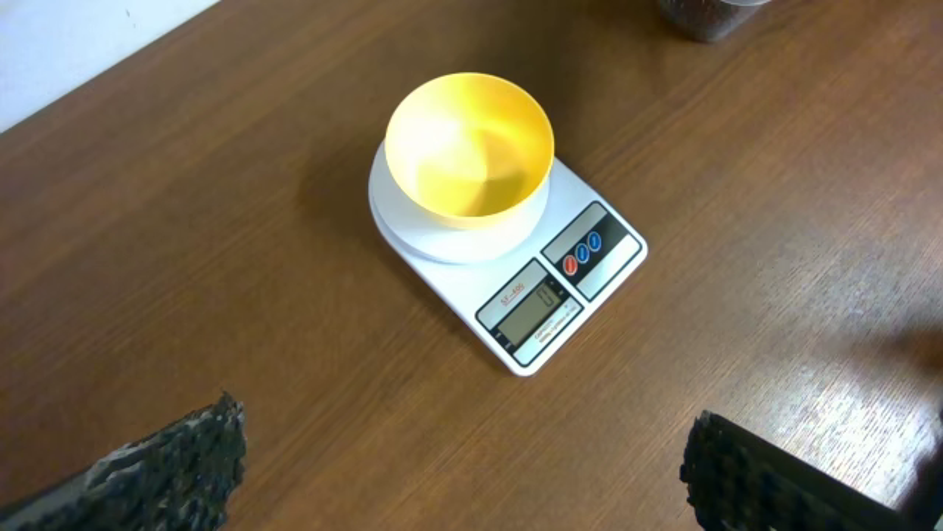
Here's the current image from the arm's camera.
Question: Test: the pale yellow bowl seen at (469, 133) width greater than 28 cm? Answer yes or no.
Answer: No.

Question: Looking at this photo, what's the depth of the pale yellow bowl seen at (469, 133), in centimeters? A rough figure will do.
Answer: About 39 cm.

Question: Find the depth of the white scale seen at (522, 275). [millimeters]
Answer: About 374 mm.

